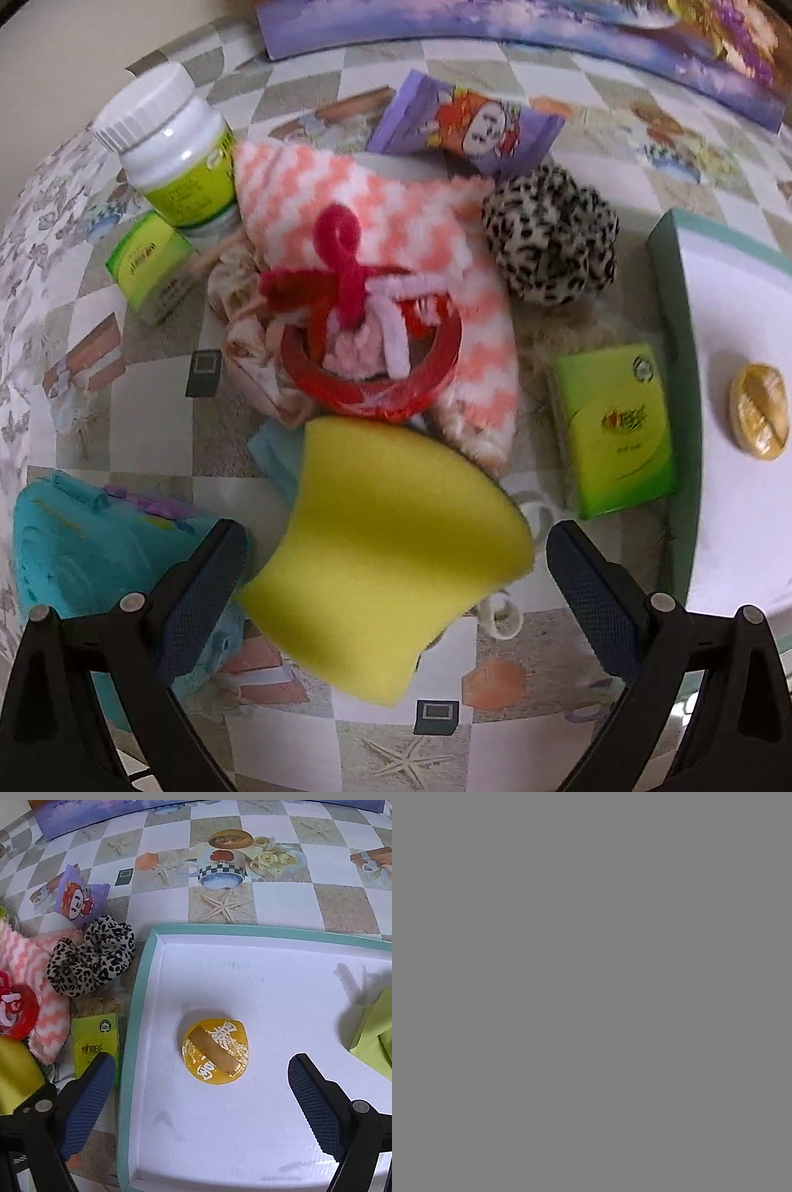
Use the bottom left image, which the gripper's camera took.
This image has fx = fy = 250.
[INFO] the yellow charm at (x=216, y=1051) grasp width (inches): 1.9
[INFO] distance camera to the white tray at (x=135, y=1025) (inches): 7.3
